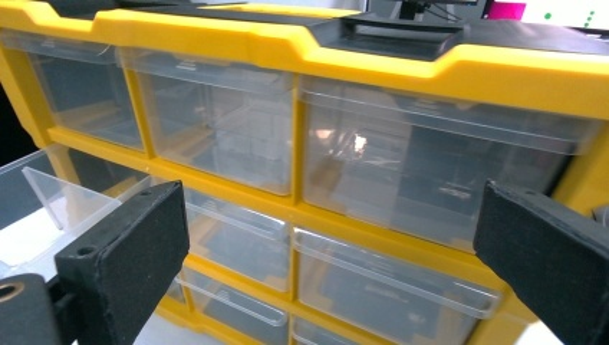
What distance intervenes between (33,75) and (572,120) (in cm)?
35.0

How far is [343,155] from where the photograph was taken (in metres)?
0.169

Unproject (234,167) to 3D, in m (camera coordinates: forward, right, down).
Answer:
(0.207, -0.046, -0.003)

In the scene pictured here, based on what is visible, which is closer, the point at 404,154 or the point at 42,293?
the point at 42,293

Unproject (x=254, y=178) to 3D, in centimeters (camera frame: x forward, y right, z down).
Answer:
(20.4, -3.2, 0.4)

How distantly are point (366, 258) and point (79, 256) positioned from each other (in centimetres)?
15.1

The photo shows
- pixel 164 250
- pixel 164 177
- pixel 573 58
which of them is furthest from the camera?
pixel 164 177

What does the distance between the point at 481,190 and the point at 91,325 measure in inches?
6.08

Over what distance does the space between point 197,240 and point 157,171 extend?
0.235ft

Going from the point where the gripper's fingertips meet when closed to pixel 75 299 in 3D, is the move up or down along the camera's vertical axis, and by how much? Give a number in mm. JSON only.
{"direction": "down", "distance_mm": 18}

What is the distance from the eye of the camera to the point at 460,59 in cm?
11.3

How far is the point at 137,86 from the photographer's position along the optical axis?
205 mm

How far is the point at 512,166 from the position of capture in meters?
0.136

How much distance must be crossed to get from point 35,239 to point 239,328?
0.205 metres

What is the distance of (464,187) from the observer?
150 mm

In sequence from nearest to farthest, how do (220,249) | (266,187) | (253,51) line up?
(253,51), (266,187), (220,249)

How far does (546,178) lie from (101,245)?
0.524 ft

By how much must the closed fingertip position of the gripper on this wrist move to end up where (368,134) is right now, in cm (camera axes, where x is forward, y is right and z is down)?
(4.5, 2.4, -2.6)

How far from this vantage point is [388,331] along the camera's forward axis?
8.65 inches

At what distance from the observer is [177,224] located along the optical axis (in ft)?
0.293

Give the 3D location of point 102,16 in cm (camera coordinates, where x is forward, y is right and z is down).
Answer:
(17.6, -11.4, -8.8)

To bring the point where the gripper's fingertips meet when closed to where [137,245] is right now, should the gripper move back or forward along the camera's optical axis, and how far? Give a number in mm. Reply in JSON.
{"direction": "back", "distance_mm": 43}

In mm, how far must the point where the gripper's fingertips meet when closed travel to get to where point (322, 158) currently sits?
64

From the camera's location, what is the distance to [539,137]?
0.117m

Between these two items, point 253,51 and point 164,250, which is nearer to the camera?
point 164,250

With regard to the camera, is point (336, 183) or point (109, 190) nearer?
point (336, 183)

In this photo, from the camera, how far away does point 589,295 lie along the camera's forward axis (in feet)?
0.209
